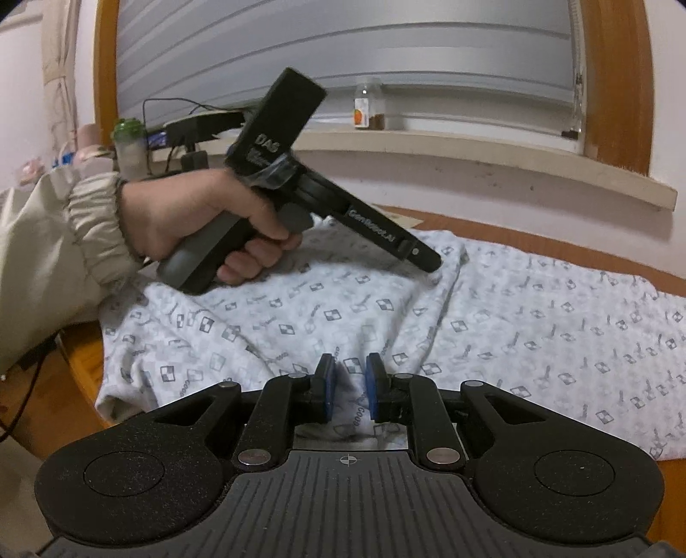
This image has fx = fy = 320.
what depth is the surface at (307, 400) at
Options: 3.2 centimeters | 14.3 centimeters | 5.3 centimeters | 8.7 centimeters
8.7 centimeters
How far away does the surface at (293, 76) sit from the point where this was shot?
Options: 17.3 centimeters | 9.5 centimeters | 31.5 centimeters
17.3 centimeters
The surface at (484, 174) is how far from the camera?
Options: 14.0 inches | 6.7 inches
14.0 inches
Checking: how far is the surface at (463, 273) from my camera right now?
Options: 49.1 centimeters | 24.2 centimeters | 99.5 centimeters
24.2 centimeters
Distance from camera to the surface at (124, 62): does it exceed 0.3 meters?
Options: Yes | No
Yes
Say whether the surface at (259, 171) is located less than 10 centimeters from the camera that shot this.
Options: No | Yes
No
